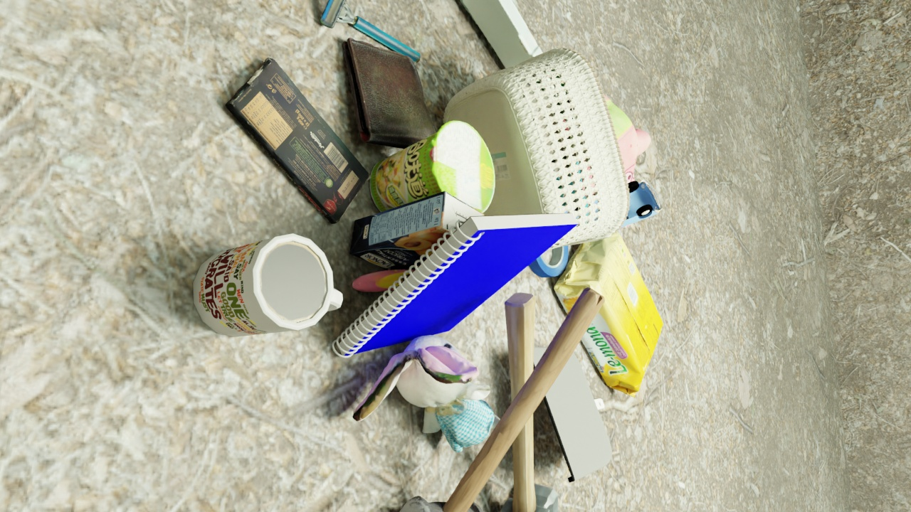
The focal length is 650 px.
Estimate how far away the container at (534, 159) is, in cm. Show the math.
Edges: (508, 67), (577, 244)
True span ≈ 23.1 cm
Span in pixels = √((577 - 508)² + (244 - 67)²) = 190 px
Distance = focal length · true span / span in pixels = 650 · 23.1 / 190 = 79.0 cm
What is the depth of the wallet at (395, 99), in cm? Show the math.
Edges: (381, 48), (401, 148)
True span ≈ 11.3 cm
Span in pixels = √((401 - 381)² + (148 - 48)²) = 102 px
Distance = focal length · true span / span in pixels = 650 · 11.3 / 102 = 72.0 cm
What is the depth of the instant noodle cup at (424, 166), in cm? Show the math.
Edges: (370, 173), (495, 172)
True span ≈ 13.2 cm
Span in pixels = √((495 - 370)² + (173 - 172)²) = 125 px
Distance = focal length · true span / span in pixels = 650 · 13.2 / 125 = 68.6 cm
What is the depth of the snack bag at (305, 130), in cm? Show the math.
Edges: (247, 81), (350, 203)
True span ≈ 15.4 cm
Span in pixels = √((350 - 247)² + (203 - 81)²) = 160 px
Distance = focal length · true span / span in pixels = 650 · 15.4 / 160 = 62.6 cm
